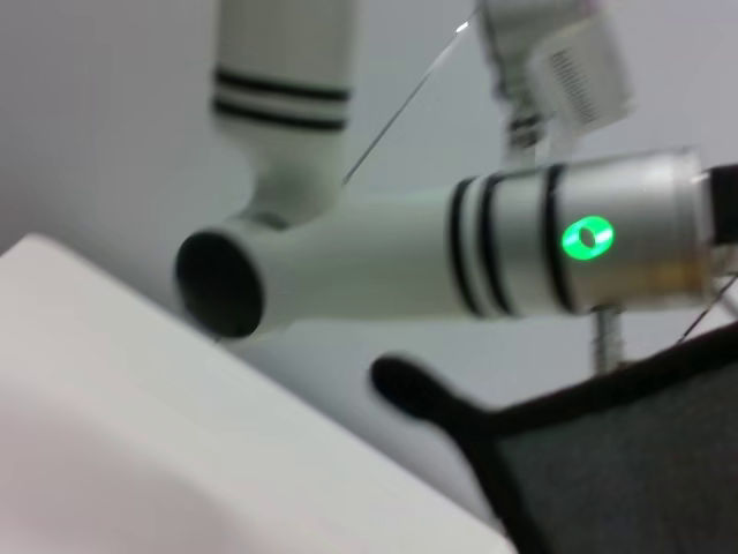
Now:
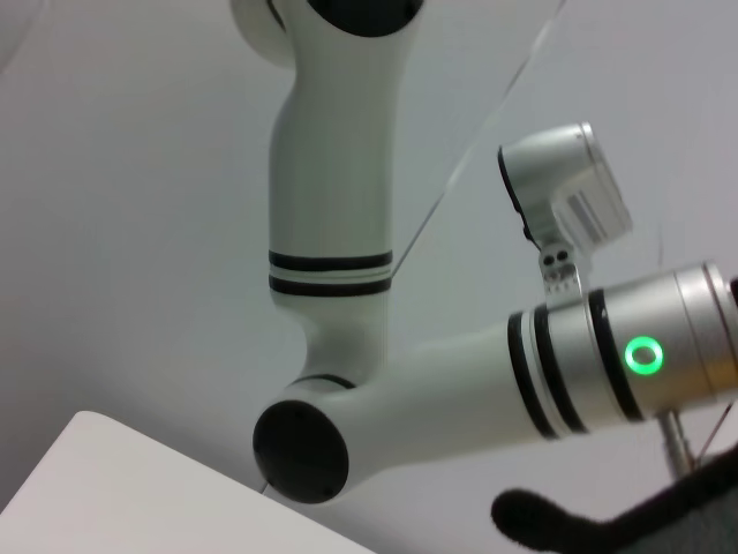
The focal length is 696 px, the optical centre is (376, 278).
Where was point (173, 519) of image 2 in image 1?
[112, 353]
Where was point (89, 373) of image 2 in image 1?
[40, 198]
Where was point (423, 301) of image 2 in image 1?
[397, 173]
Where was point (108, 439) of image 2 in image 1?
[53, 266]
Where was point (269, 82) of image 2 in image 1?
out of view
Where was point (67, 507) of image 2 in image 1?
out of view
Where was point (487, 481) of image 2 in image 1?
[435, 360]
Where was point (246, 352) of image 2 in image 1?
[206, 200]
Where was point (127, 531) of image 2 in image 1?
[61, 356]
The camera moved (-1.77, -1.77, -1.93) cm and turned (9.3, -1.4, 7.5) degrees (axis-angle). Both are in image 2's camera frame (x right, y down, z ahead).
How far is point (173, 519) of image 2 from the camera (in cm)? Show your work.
In image 1: (112, 353)
Lens distortion: small
Corrected for the turn = (112, 353) rotated by (-9.3, 1.4, -7.5) degrees = (142, 503)
Shift in x = 142 - 173 = -31 px
Pixels from centre = 142 - 376 = -234 px
Depth = (focal length * move right - pixels from centre * move ahead) / shift = (696 * (-1.77) - (-234) * (-1.93)) / (-31) = (-1231.92 - 451.62) / (-31) = -1683.54 / (-31) = 54.3 cm
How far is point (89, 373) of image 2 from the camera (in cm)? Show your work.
In image 1: (40, 198)
Lens distortion: small
Corrected for the turn = (40, 198) rotated by (-9.3, 1.4, -7.5) degrees = (61, 354)
Shift in x = 61 - 89 = -28 px
Pixels from centre = 61 - 376 = -315 px
Depth = (focal length * move right - pixels from centre * move ahead) / shift = (696 * (-1.77) - (-315) * (-1.93)) / (-28) = (-1231.92 - 607.95) / (-28) = -1839.87 / (-28) = 65.7 cm
